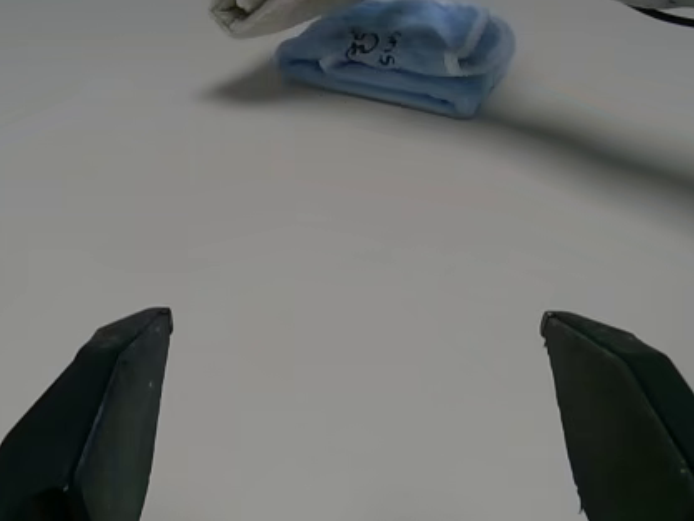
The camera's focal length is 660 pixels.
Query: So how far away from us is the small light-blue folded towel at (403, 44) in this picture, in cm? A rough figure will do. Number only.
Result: 47
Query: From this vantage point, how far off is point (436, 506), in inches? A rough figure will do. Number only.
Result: 9
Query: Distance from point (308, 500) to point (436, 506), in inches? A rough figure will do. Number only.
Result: 2
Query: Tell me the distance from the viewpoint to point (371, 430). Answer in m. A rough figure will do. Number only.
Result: 0.26
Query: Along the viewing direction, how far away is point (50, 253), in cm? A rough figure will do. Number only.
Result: 36
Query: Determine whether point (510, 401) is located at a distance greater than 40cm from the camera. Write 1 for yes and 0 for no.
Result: 0
